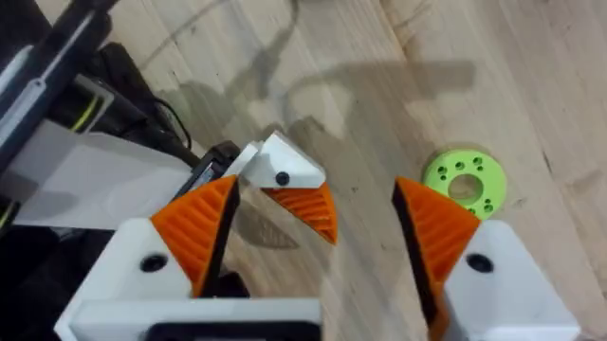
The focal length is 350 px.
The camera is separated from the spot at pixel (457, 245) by 0.13 metres.
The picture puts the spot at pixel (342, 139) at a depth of 0.42 metres.
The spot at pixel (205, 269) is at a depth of 0.12 metres.
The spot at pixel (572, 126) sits 0.38 metres from the camera.
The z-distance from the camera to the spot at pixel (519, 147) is 0.39 metres.
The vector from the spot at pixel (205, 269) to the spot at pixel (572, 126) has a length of 0.43 metres.
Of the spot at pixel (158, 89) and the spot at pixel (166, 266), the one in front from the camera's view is the spot at pixel (166, 266).
